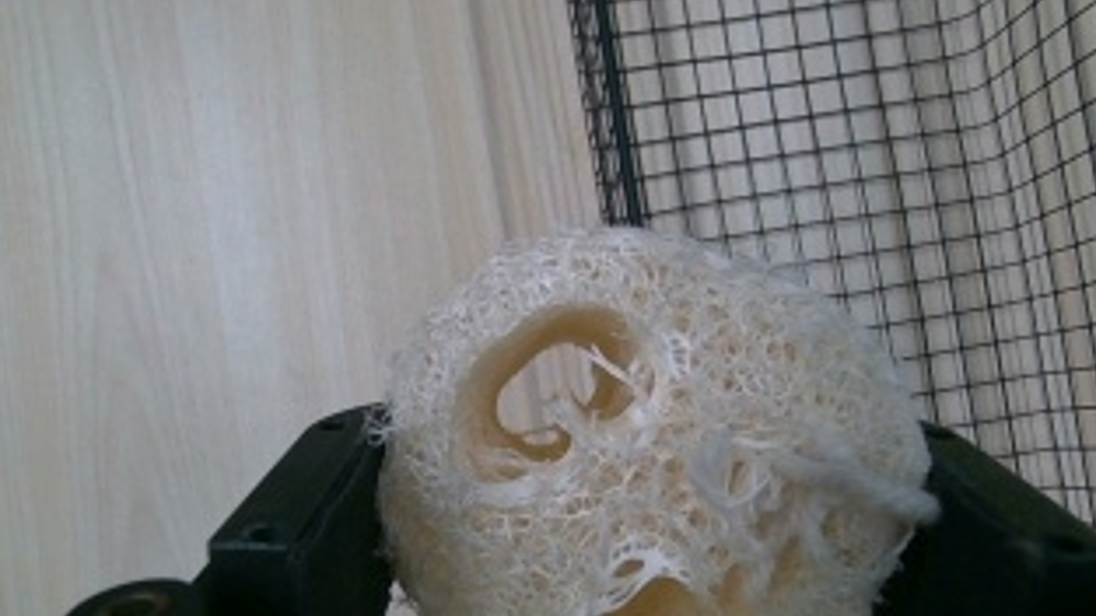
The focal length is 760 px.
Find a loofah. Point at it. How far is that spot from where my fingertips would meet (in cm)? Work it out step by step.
Where the fingertips would meet: pixel (608, 443), depth ≈ 11.2 cm
Loofah: pixel (649, 530), depth ≈ 7.1 cm
Ahead = object depth - fingertip depth = 7.1 - 11.2 = -4.1 cm
Right of the fingertips ≈ 0.1 cm
Down from the fingertips ≈ 0.6 cm
Total distance = √(ahead² + right² + down²) = √((-4.1)² + 0.1² + 0.6²) = 4.1 cm
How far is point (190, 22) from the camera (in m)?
0.268
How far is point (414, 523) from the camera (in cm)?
7.7
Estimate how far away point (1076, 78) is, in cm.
26.9
